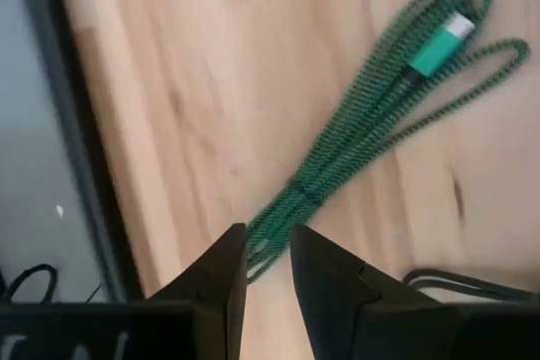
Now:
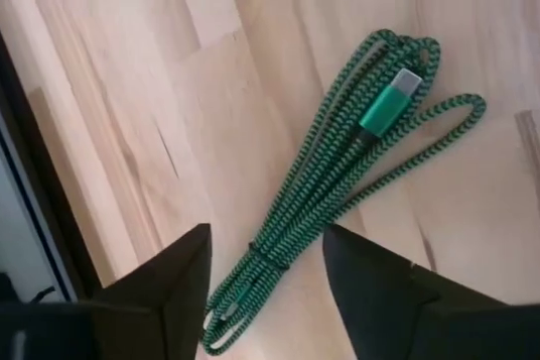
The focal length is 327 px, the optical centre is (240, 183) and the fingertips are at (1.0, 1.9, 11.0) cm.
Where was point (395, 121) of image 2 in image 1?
[443, 63]
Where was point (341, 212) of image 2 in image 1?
[380, 151]
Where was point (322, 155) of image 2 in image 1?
[371, 94]
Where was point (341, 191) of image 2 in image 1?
[383, 129]
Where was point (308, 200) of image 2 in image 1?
[351, 134]
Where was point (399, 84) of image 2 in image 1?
[451, 28]
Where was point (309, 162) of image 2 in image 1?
[357, 101]
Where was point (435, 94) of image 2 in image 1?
[483, 38]
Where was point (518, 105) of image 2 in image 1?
out of view
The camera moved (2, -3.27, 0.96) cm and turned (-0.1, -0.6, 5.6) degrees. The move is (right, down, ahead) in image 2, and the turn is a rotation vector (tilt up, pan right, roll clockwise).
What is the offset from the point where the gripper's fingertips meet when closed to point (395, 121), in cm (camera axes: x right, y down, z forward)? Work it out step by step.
In image 1: (443, 63)
Lens distortion: small
Corrected for the turn = (443, 63) rotated by (0.1, 0.6, -5.6) degrees = (435, 42)
Disparity in y = 42 − 121 = -79 px
Pixels from centre = 42 − 183 = -141 px
Depth = (focal length × move down − pixels from centre × move ahead) ÷ disparity = (327 × (-3.27) − (-141) × 0.96) ÷ (-79) = (-1069.29 − (-135.36)) ÷ (-79) = -933.93 ÷ (-79) = 11.8 cm
Right of the camera = (x − centre x) × depth ÷ focal length = (395 − 240) × 11.8 ÷ 327 = 5.6 cm
Down from the camera = (y − centre y) × depth ÷ focal length = (121 − 183) × 11.8 ÷ 327 = -2.2 cm
Offset = (right, down, depth) − fingertips = (5.6, -2.2, 11.8) − (1.0, 1.9, 11.0) = (4.6, -4.1, 0.8) cm
Between the fingers? no
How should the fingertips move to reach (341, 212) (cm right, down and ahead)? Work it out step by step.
In image 1: (380, 151)
Lens distortion: small
Corrected for the turn = (380, 151) rotated by (0.1, 0.6, -5.6) degrees = (380, 137)
Disparity in y = 137 − 212 = -75 px
Pixels from centre = 137 − 183 = -46 px
Depth = (focal length × move down − pixels from centre × move ahead) ÷ disparity = (327 × (-3.27) − (-46) × 0.96) ÷ (-75) = (-1069.29 − (-44.16)) ÷ (-75) = -1025.13 ÷ (-75) = 13.7 cm
Right of the camera = (x − centre x) × depth ÷ focal length = (341 − 240) × 13.7 ÷ 327 = 4.2 cm
Down from the camera = (y − centre y) × depth ÷ focal length = (212 − 183) × 13.7 ÷ 327 = 1.2 cm
Offset = (right, down, depth) − fingertips = (4.2, 1.2, 13.7) − (1.0, 1.9, 11.0) = (3.2, -0.7, 2.7) cm
Between the fingers? no
